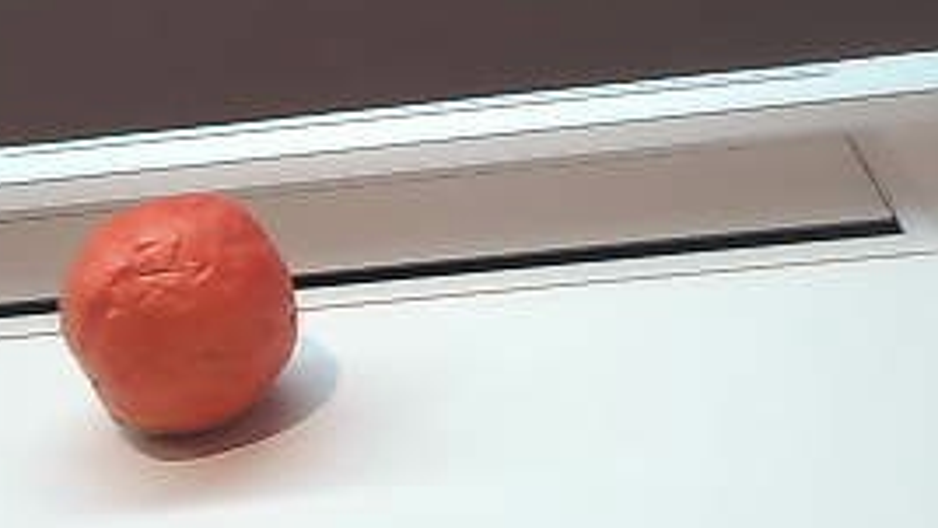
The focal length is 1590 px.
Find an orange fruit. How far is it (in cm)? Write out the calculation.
Pixel: (176, 309)
Edges: (130, 210), (234, 416)
Apparent size = sqrt((234 - 130)^2 + (416 - 210)^2) = 231 px
Real size: about 7.1 cm
Distance = focal length * real size / apparent size = 1590 * 7.1 / 231 = 48.9 cm
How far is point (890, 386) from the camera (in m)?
0.473
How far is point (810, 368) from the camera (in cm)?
48.7
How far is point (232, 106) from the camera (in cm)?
69.3
